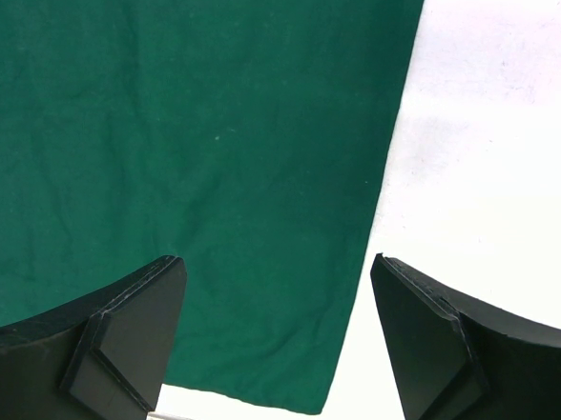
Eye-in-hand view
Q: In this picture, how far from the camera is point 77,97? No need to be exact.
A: around 28 cm
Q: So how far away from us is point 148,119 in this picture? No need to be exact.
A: around 28 cm
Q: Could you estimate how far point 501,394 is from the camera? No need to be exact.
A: around 6 cm
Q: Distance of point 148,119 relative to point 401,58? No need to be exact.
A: around 18 cm
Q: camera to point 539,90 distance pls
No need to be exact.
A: around 24 cm
